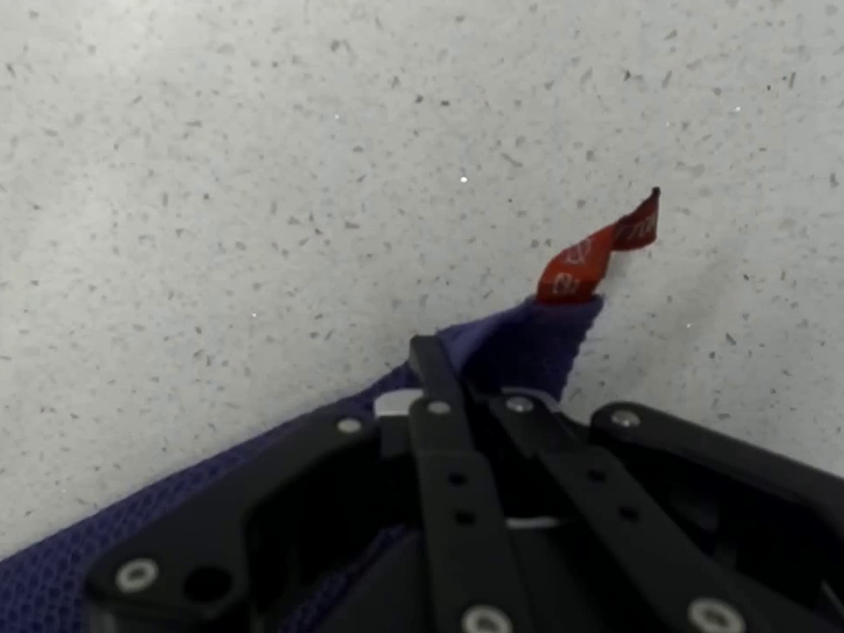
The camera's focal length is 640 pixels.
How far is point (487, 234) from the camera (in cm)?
17.6
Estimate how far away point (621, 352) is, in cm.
18.6
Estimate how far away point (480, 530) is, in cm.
8.4
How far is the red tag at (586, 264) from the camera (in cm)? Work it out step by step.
Physical size ≈ 4.0 cm
Edges: (543, 303), (658, 202)
Apparent size = √((658 - 543)² + (303 - 202)²) = 153 px
Distance from the camera = focal length × physical size / apparent size = 640 × 4.0 / 153 = 16.7 cm
